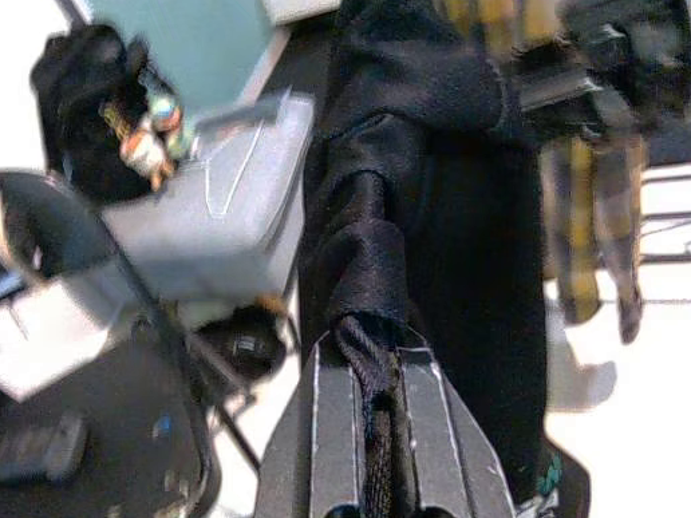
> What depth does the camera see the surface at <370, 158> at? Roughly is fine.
Roughly 5 inches
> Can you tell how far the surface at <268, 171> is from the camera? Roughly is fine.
Roughly 46 inches
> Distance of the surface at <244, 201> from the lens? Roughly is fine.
Roughly 45 inches
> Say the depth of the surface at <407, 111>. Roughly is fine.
Roughly 6 inches
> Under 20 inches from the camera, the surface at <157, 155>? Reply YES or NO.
NO
